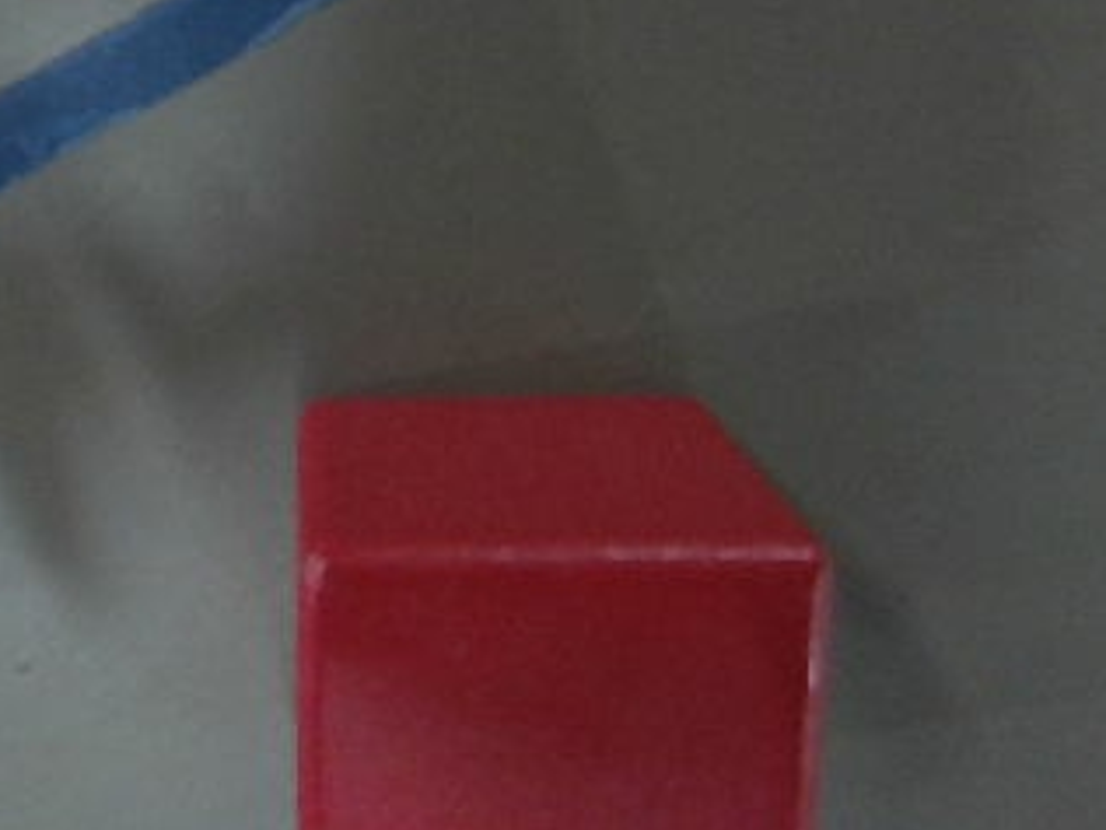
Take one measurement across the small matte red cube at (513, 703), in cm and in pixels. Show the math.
Physical size ≈ 4.7 cm
Opposite edges: (299, 703), (817, 703)
Apparent size = 817 - 299 = 518 px
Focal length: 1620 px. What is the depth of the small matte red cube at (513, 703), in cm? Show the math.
Distance from the camera = focal length · physical size / apparent size = 1620 · 4.7 / 518 = 14.7 cm
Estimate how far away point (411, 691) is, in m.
0.148
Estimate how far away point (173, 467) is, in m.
0.197
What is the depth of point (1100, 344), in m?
0.194
